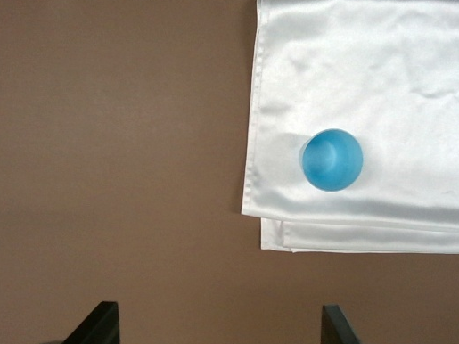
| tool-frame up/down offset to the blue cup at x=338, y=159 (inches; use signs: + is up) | +3 |
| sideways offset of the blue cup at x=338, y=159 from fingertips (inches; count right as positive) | +5 |
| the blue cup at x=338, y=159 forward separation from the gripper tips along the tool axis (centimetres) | 28 |
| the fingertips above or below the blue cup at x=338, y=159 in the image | below |
